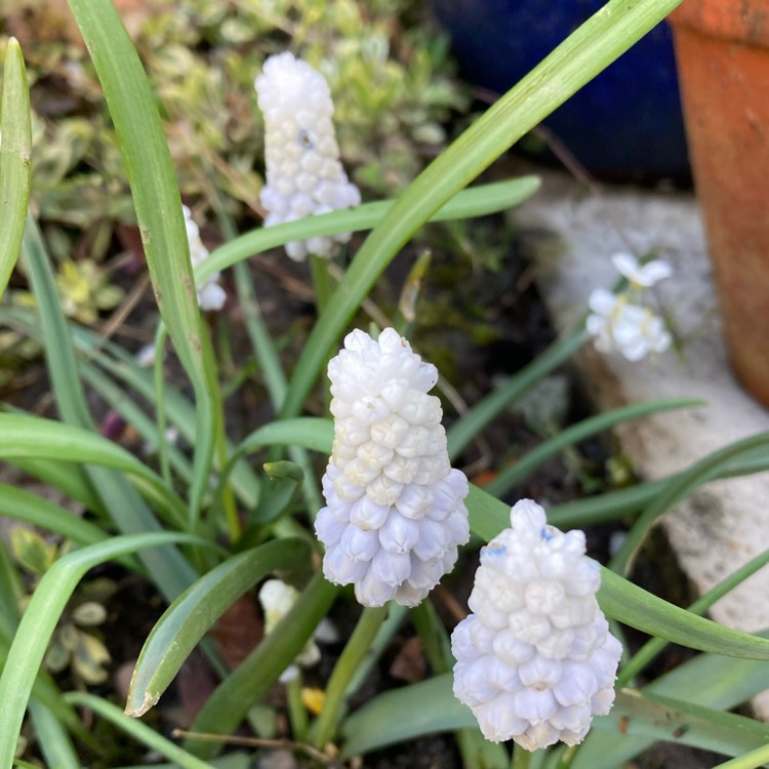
Report the longest visible dimension of the clustered florets at column 389, row 476. 1.5 in
What width must the gripper clear to close on the clustered florets at column 389, row 476? 0.8 in
